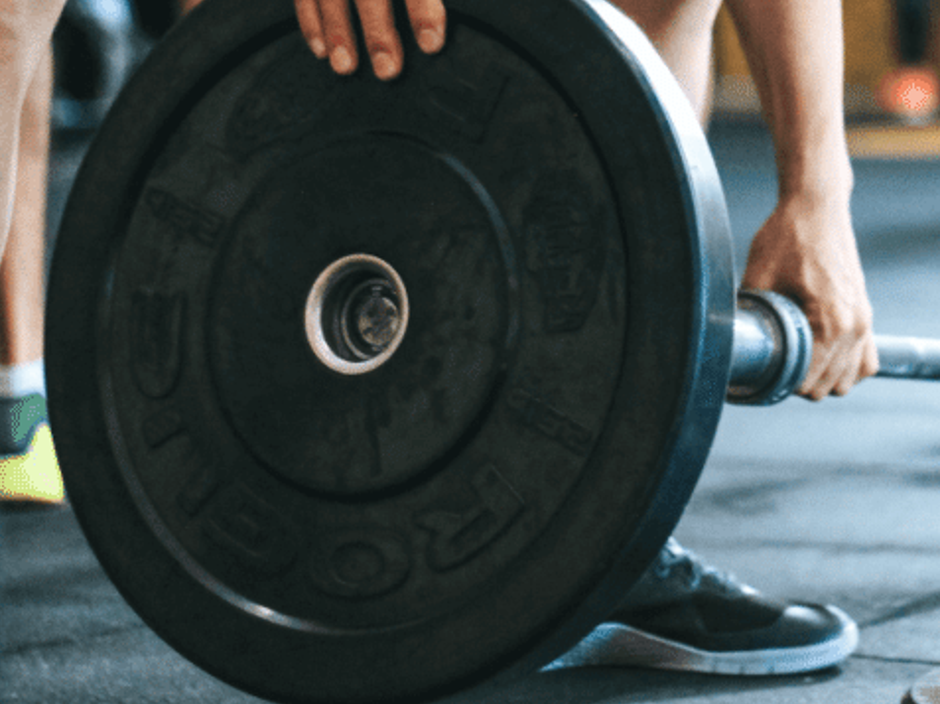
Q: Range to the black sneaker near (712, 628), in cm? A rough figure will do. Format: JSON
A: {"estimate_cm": 238}
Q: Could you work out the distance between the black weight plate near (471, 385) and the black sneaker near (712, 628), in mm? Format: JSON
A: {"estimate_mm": 490}
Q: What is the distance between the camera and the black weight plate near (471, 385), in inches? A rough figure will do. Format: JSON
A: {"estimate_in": 77}
